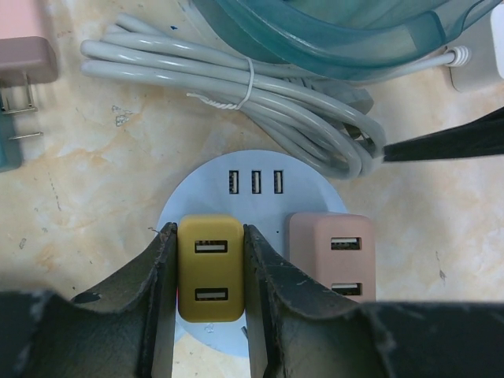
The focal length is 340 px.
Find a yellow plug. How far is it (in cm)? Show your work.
Location: (209, 235)
Endpoints: (210, 215), (211, 321)
Size in the image = sqrt((211 - 210)^2 + (321 - 215)^2) = 106 px
Physical size: about 3.9 cm
Distance from the camera = focal length * physical size / size in the image = 340 * 3.9 / 106 = 12.5 cm
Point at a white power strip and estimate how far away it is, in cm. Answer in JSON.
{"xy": [502, 41], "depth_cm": 21.4}
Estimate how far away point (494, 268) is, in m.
0.25
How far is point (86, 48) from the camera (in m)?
0.16
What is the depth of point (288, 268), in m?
0.10
